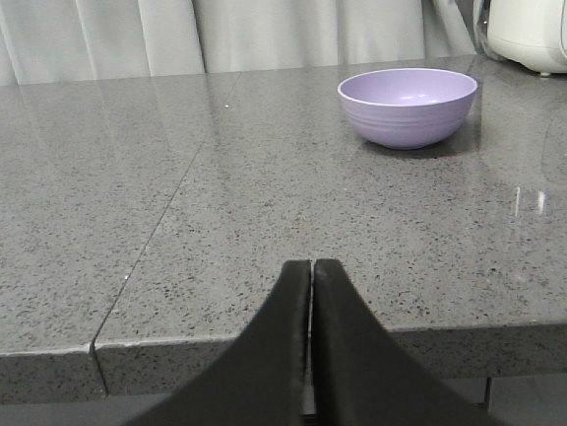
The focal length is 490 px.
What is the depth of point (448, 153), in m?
0.478
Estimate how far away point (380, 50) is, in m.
0.861
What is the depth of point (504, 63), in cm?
78.2
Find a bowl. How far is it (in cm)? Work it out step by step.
Pixel: (408, 106)
Endpoints: (344, 108), (470, 108)
Apparent span = 470 - 344 = 126 px
Physical span ≈ 11.6 cm
Depth = focal length × physical span / apparent span = 490 × 11.6 / 126 = 45.1 cm
